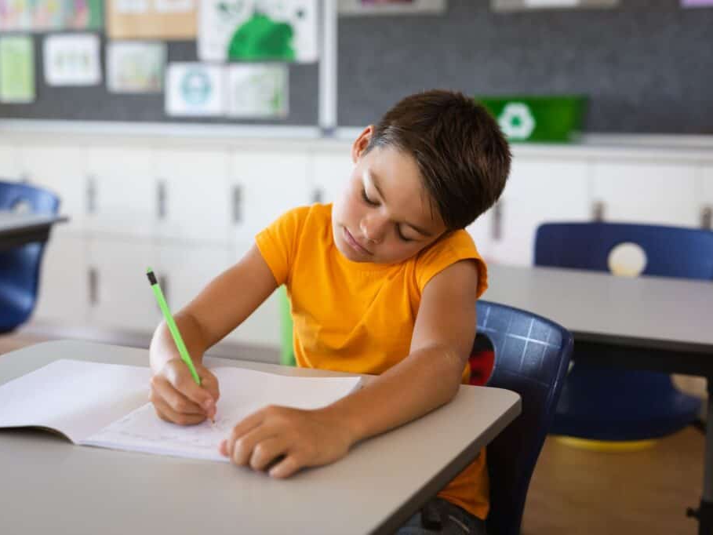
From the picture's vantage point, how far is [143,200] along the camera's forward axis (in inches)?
152

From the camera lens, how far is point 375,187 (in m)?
1.25

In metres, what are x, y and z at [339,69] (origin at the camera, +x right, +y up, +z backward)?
(-0.07, 0.75, -3.80)

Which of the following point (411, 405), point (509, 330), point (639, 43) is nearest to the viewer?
point (411, 405)

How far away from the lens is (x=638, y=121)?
11.1 ft

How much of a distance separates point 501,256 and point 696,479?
96 cm

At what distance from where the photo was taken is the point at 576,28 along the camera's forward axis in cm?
343

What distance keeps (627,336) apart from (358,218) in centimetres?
61

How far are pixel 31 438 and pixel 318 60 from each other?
9.76ft

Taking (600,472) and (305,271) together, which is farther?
(600,472)

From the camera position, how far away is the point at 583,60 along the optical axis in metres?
3.44

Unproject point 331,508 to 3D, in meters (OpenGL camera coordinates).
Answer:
(-0.02, -0.20, -0.85)

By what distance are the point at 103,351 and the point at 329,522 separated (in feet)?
2.14

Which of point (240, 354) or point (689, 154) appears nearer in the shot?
point (689, 154)

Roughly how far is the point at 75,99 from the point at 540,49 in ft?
6.48

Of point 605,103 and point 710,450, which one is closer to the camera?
point 710,450

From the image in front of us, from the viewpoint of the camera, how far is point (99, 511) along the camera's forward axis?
84 centimetres

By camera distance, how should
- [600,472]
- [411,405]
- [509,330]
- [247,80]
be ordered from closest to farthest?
[411,405]
[509,330]
[600,472]
[247,80]

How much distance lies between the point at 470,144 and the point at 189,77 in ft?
9.71

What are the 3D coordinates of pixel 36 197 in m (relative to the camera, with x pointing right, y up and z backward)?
(-0.98, 0.21, -3.06)

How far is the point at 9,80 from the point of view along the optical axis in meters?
4.34

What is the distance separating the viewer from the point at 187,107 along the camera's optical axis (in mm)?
4054

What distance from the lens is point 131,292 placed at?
3.94 meters
